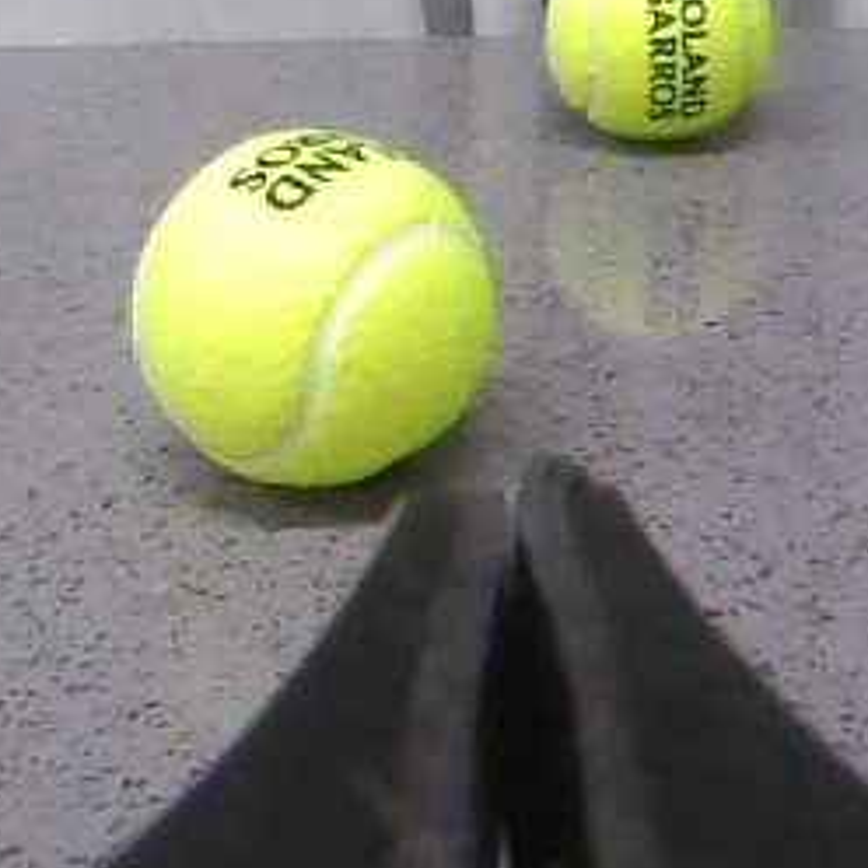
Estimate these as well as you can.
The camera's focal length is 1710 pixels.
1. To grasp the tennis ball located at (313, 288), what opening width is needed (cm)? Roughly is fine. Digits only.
7
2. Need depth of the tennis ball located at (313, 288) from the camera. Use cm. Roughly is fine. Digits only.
30
